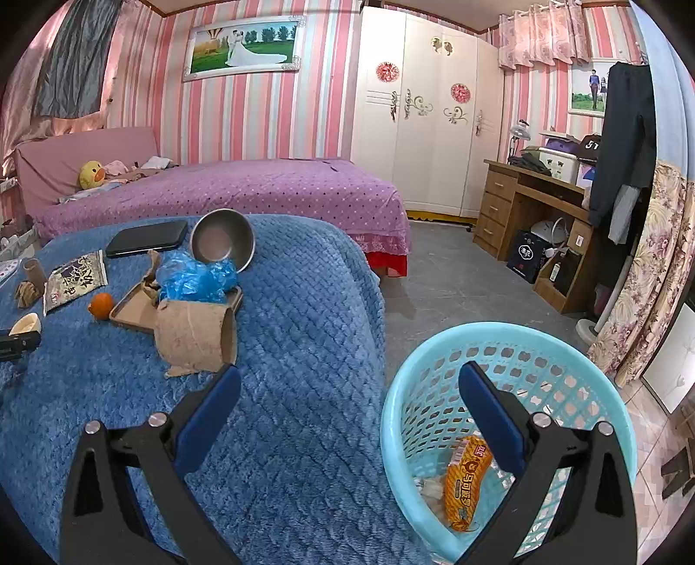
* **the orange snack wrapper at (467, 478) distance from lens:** 10.7 in
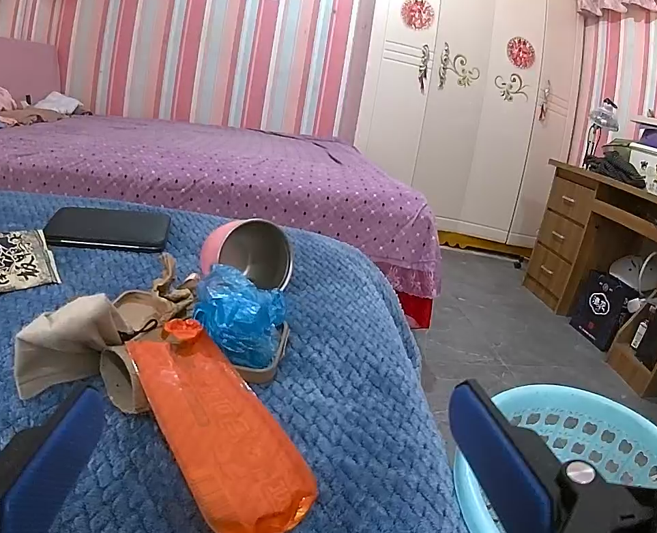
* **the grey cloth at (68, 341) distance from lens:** 7.7 in
